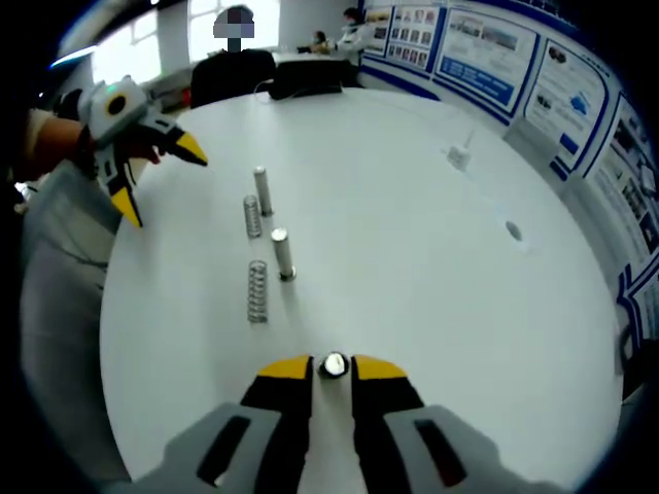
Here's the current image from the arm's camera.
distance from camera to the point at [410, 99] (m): 0.624
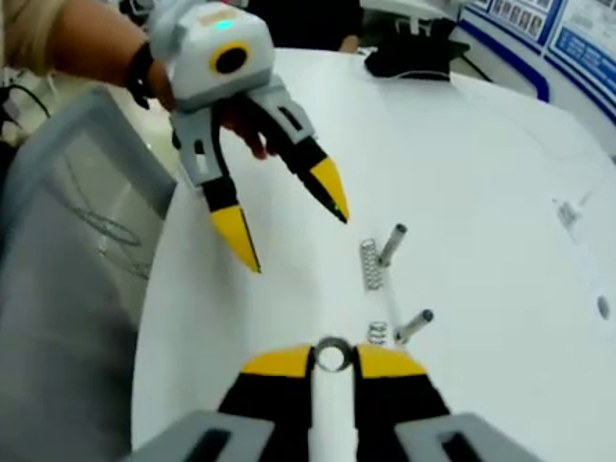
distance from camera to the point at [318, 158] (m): 0.209
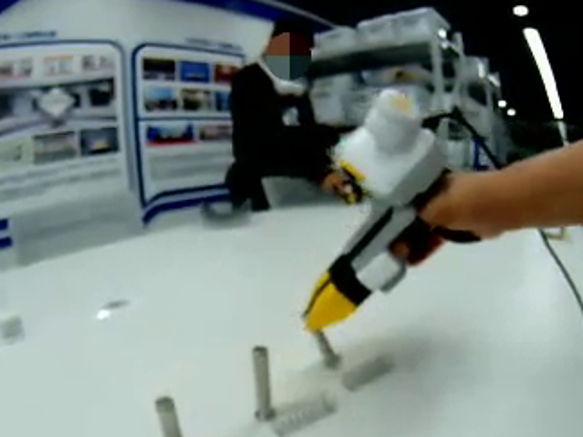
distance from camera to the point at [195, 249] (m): 0.876
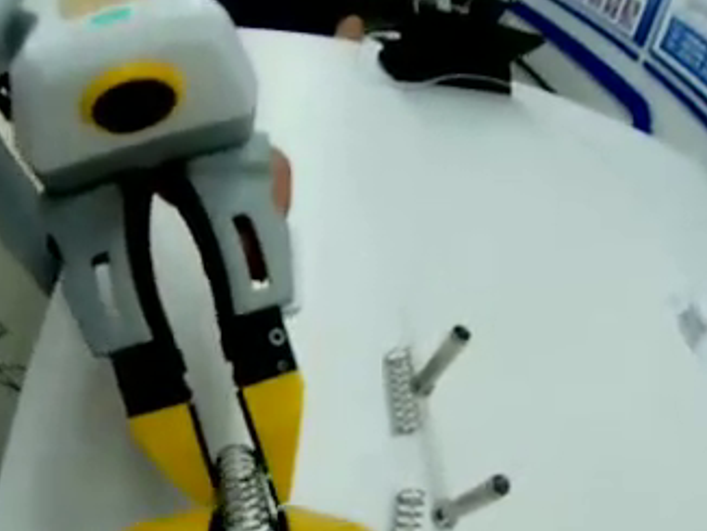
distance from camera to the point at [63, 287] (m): 0.127
